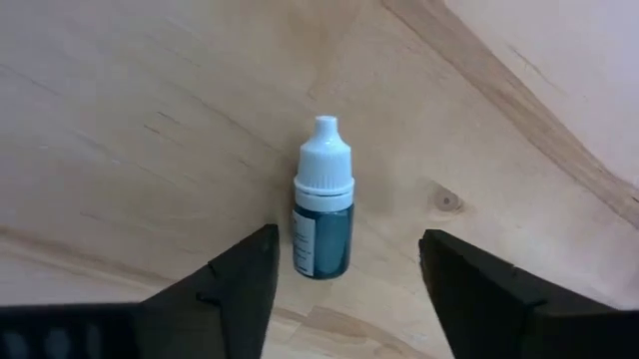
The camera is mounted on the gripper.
I want to know how far the small food coloring bottle near (321, 213) is from the camera. Give it in centimeters. Format: JSON Answer: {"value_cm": 9.6}
I want to know how far the surface at (487, 92) is from the camera. Give it in centimeters. Format: JSON Answer: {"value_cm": 11.3}
I want to know how far the surface at (608, 131) is from the camera. Give it in centimeters. Format: JSON Answer: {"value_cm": 13.4}
I want to know how far the surface at (27, 260) is from the camera. Give it in centimeters. Format: JSON Answer: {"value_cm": 9.5}
I want to know how far the surface at (60, 169) is from the camera. Give it in centimeters. Format: JSON Answer: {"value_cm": 8.8}
I want to know how far the surface at (311, 312) is from the camera. Give it in centimeters. Format: JSON Answer: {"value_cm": 12.9}
camera to the surface at (370, 270) distance pls
Give it in centimeters. Format: JSON Answer: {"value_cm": 12.9}
